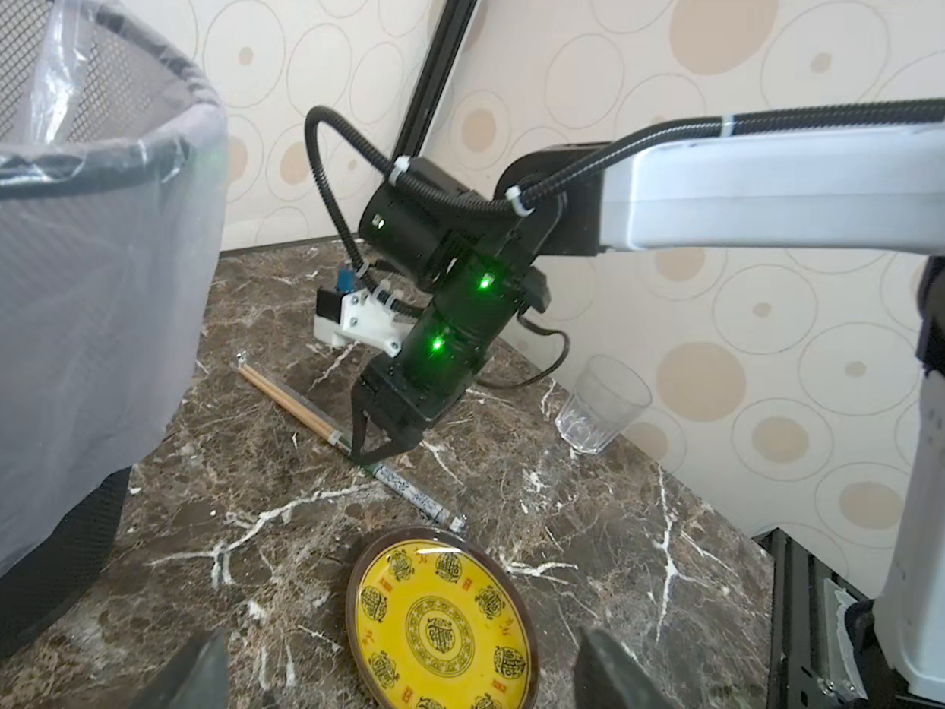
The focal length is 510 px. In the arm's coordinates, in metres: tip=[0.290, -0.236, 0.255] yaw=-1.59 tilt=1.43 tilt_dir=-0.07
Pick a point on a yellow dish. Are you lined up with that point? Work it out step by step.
Yellow dish: pixel (439, 631)
Going straight down, the gripper lands: below the picture
Error right in the picture ~ 0.123 m
Error up in the picture ~ 0.154 m
Picture right, in the arm's axes = (cos(yaw), sin(yaw)) = (cos(-1.59), sin(-1.59)) = (-0.019, -1.000)
Picture up, in the arm's axes = (-sin(yaw), cos(yaw)) = (1.000, -0.019)
Move = error right * picture right + error up * picture up = 0.123 * (-0.019, -1.000) + 0.154 * (1.000, -0.019) = (0.152, -0.126) m
Target = tip + move = (0.290, -0.236) + (0.152, -0.126) = (0.442, -0.362) m
Length of the move = sqrt(0.152**2 + (-0.126)**2) = 0.197 m
Lined up (within 0.02 m)? 0.197 >= 0.02, so no
